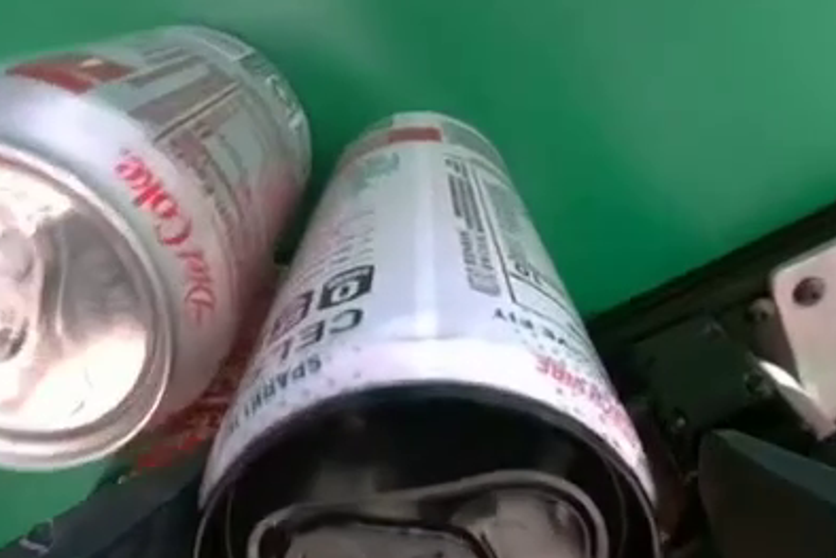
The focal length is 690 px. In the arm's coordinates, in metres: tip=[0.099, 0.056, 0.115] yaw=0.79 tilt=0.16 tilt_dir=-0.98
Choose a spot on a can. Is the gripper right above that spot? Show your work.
Can: pixel (37, 225)
Where the gripper would land: (491, 473)
Gap right in the picture ≈ -0.071 m
Gap up in the picture ≈ 0.036 m
Picture right, in the arm's axes = (cos(yaw), sin(yaw)) = (cos(0.79), sin(0.79)) = (0.704, 0.710)
Picture up, in the arm's axes = (-sin(yaw), cos(yaw)) = (-0.710, 0.704)
Move = gap right × picture right + gap up × picture up = -0.071 × (0.704, 0.710) + 0.036 × (-0.710, 0.704) = (-0.076, -0.025) m
Target = tip + move = (0.099, 0.056) + (-0.076, -0.025) = (0.023, 0.031) m
Length of the move = √((-0.076)² + (-0.025)²) = 0.080 m
Lined up (within 0.02 m)? 0.080 ≥ 0.02, so no
